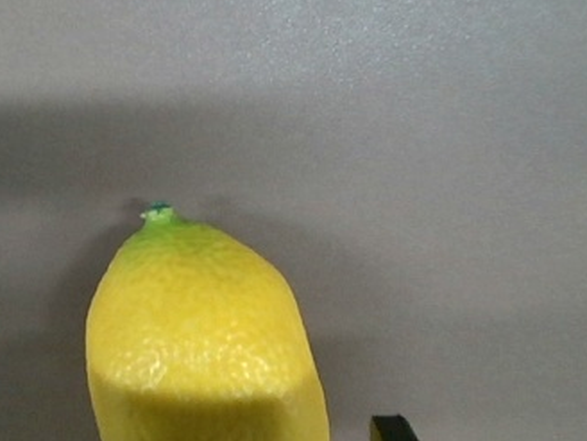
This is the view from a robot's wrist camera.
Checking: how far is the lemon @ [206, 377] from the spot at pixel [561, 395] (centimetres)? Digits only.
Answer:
13.1
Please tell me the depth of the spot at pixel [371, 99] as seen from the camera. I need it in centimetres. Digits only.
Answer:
20.8
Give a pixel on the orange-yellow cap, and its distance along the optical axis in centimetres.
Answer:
no orange-yellow cap in this image
